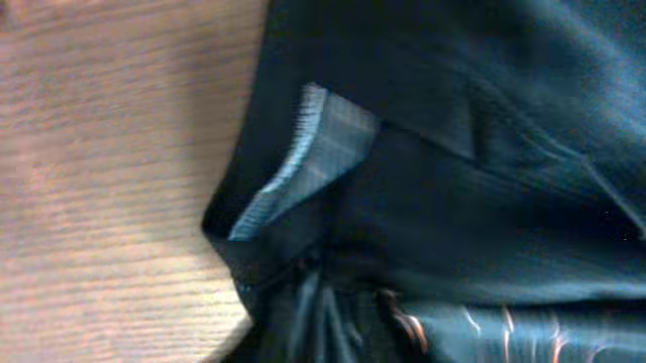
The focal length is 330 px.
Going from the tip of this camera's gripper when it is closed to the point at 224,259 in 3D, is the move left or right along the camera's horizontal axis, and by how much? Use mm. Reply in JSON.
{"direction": "left", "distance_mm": 31}

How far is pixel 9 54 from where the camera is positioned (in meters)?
0.090

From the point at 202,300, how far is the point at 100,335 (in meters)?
0.042

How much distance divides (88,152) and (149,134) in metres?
0.021

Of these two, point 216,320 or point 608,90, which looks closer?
point 608,90

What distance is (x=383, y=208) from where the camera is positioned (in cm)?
9.4

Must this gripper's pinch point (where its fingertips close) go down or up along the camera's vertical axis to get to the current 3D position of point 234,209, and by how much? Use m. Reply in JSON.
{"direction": "up", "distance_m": 0.026}

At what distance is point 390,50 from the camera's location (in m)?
0.084

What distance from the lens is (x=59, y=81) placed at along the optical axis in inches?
3.61

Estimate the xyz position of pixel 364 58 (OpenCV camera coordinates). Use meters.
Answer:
(0.010, -0.032, 0.085)

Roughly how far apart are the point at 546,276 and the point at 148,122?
0.125 m

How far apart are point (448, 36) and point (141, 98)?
0.084 metres

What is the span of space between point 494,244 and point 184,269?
0.316ft

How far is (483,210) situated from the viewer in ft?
0.308

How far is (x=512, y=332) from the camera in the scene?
0.102m

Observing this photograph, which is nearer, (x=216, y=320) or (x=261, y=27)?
(x=261, y=27)

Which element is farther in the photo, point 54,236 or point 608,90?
point 54,236

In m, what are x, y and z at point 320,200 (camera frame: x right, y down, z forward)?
(-0.002, 0.005, 0.095)

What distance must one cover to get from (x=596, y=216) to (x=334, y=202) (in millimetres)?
74

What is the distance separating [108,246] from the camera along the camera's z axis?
0.345 feet

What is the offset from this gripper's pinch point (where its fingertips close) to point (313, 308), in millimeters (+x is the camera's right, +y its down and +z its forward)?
(-3, 6, 8)

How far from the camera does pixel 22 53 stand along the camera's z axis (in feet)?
0.296

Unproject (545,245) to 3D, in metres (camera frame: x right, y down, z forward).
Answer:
(0.064, 0.019, 0.095)

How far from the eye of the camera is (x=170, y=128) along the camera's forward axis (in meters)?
0.094

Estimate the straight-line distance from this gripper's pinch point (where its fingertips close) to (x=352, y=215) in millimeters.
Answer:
26
